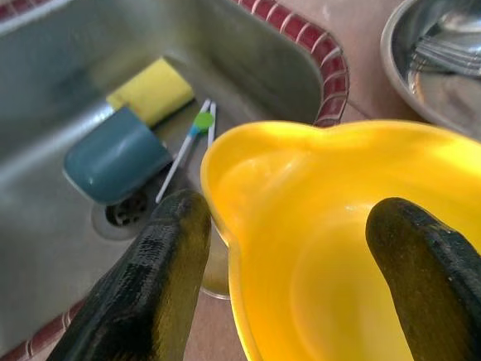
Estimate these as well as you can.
Q: Which side of the image centre has room free of the sponge, right or left?
A: right
Q: If this photo were flipped top-to-bottom, on which side of centre would the sponge be: right or left?
A: left
Q: The blue-grey cup never gets reached by a sideways scan starting at the image centre if the scan goes which way, right or left?
A: right
Q: Tearing strips off a print of this image starting at its top, which of the blue-grey cup or the sponge is torn away first?
A: the sponge
